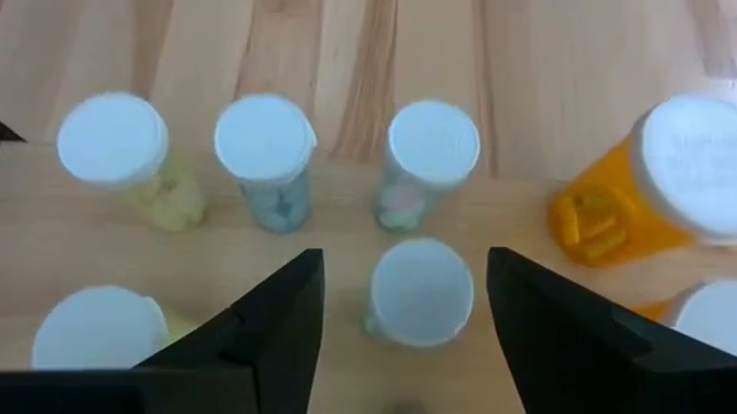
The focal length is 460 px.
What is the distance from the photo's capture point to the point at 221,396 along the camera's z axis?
0.160ft

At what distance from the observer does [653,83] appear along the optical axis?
274 millimetres

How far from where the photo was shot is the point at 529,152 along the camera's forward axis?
0.821 feet

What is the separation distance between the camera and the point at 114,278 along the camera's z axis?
0.547 feet

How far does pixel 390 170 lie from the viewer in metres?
0.134

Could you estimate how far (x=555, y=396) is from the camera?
7.8cm

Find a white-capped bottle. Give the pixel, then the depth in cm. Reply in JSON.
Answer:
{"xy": [421, 291], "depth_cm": 11.4}

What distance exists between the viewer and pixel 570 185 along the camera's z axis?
0.591 feet

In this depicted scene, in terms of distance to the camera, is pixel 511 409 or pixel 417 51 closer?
pixel 511 409

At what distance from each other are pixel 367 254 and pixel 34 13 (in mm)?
234

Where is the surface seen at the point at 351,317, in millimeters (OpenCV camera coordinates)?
(-6, 41, 170)

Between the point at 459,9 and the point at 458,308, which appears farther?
the point at 459,9

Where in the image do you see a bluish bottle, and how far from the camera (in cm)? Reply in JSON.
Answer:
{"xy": [266, 149], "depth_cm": 12.3}

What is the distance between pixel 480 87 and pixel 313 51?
9.8cm

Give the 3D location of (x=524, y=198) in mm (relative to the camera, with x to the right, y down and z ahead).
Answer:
(65, -4, 191)

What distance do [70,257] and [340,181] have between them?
103 millimetres

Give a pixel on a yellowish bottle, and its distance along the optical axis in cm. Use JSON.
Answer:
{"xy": [118, 149], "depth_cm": 11.8}

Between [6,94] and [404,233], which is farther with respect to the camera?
[6,94]

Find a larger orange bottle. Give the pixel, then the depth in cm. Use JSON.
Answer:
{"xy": [671, 183], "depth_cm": 12.5}

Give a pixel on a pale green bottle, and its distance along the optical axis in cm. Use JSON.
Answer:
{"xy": [430, 149], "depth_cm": 12.7}

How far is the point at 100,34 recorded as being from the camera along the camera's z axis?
0.249 meters

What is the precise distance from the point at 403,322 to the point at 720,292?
0.270 feet
